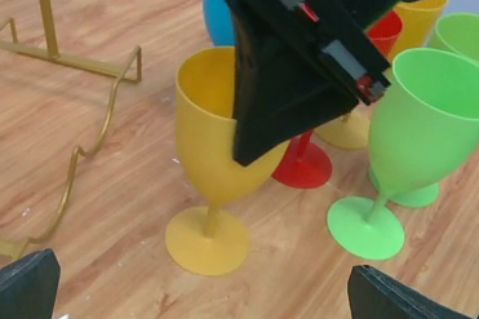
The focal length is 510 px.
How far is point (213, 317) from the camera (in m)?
0.396
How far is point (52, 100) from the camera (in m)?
0.537
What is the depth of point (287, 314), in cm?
40.5
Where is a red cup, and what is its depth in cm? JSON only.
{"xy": [390, 29], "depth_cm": 41.0}
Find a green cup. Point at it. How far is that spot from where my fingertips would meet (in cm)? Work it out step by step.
Where the fingertips would meet: pixel (201, 270), depth ≈ 14.9 cm
Green cup: pixel (421, 145), depth ≈ 35.1 cm
Forward = object depth − fingertip depth = 35.1 − 14.9 = 20.2 cm
Right of the fingertips ≈ 15.3 cm
Down from the fingertips ≈ -6.2 cm
Distance = √(forward² + right² + down²) = √(20.2² + 15.3² + (-6.2)²) = 26.1 cm
